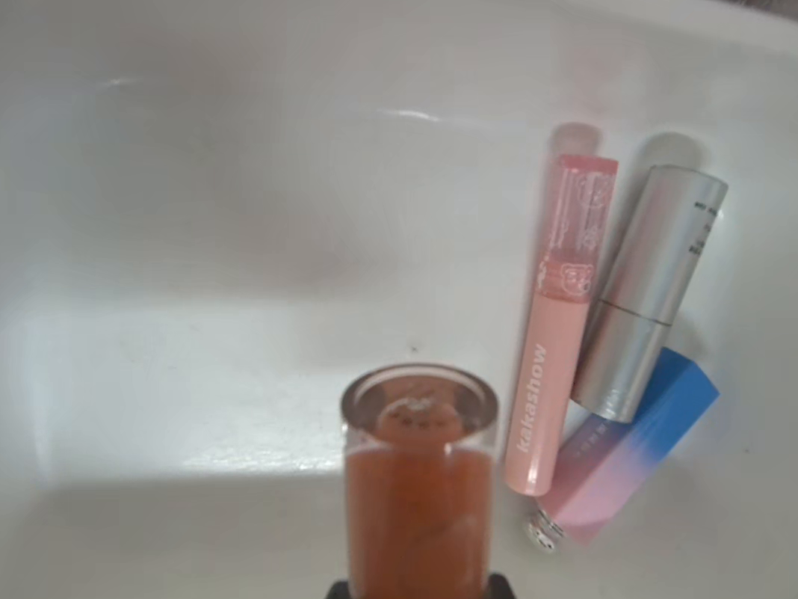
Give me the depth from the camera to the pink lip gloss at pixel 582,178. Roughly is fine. The pink lip gloss at pixel 582,178 has a depth from the camera of 14 cm.
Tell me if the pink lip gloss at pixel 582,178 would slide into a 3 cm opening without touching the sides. yep
